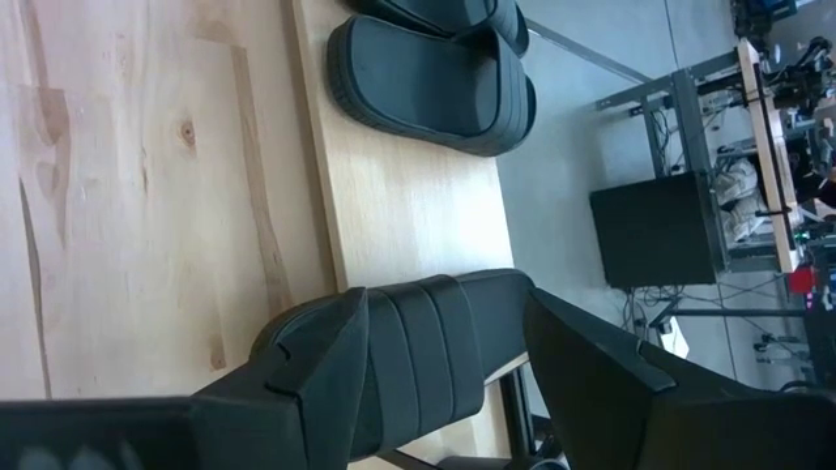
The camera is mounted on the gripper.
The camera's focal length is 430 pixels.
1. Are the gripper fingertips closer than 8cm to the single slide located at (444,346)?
no
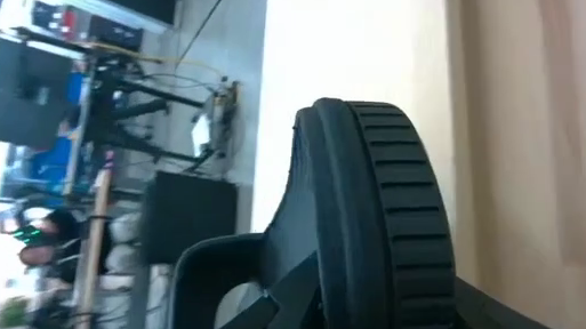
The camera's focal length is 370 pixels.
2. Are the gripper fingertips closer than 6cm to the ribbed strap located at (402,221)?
yes
